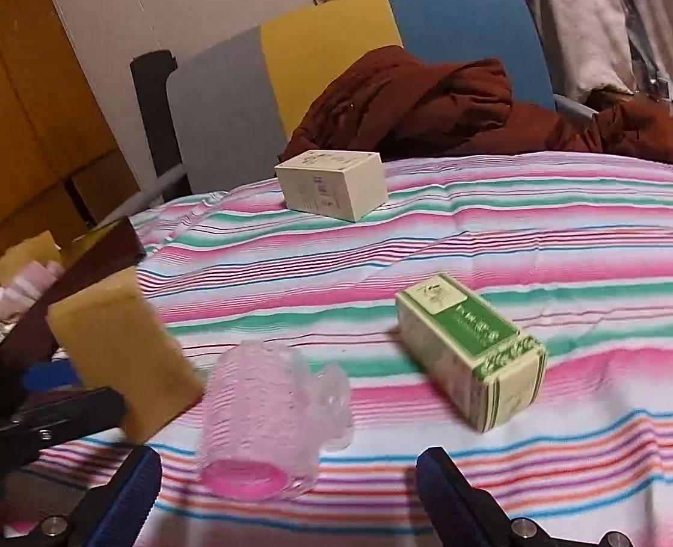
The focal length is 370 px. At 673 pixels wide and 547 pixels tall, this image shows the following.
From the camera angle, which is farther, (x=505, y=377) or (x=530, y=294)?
(x=530, y=294)

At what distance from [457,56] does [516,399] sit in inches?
36.80

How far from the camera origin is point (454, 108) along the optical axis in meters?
0.37

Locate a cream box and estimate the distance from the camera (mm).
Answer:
[331, 183], 315 mm

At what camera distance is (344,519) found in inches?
4.24

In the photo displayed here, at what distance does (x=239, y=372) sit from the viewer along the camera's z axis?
132 mm

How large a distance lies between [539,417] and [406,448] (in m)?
0.06

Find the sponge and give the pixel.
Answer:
(121, 358)

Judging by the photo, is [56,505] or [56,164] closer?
[56,505]

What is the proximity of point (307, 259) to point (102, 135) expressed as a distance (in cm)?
153.0

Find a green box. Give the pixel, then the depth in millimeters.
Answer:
(470, 346), 129 millimeters

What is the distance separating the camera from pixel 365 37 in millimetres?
826

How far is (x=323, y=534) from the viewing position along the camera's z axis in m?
0.10

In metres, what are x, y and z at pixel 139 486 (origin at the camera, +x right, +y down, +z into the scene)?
(-0.054, 0.057, 0.078)

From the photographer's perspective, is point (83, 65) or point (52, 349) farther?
point (83, 65)

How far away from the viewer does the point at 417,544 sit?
0.09m

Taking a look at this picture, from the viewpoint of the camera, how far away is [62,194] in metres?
1.08

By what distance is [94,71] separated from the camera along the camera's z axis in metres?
1.18

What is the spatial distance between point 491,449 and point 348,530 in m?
0.06

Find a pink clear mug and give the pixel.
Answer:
[265, 424]

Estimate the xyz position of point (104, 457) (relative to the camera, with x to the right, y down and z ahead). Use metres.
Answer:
(-0.121, 0.092, 0.147)
